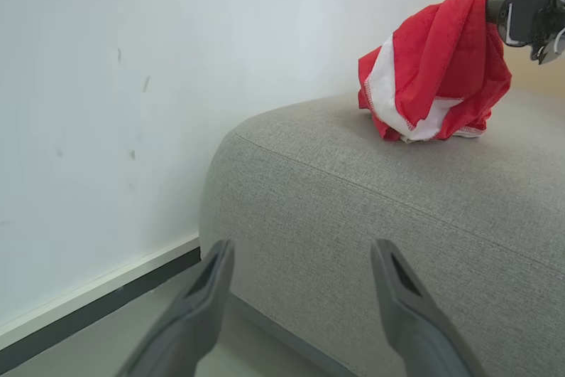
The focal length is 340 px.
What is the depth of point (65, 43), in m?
0.354
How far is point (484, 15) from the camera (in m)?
0.297
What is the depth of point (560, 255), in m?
0.292
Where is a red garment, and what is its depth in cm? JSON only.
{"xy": [434, 74], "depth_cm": 32.4}
